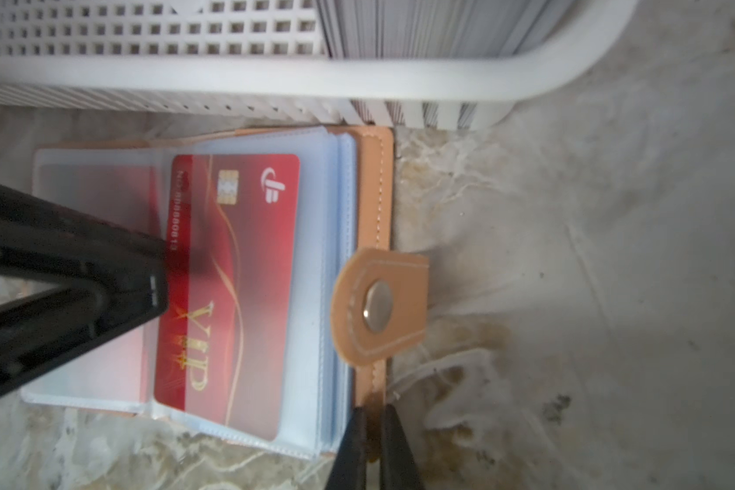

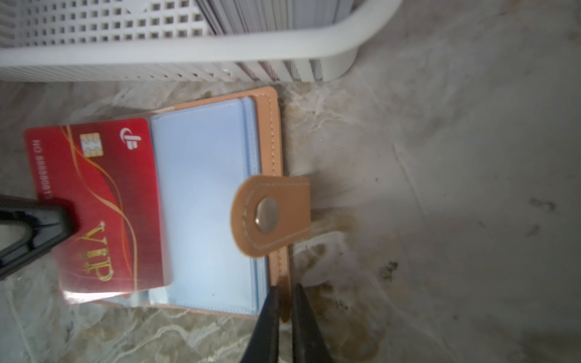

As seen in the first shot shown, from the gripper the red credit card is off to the left.
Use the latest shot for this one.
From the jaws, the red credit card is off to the left as seen in the photo.
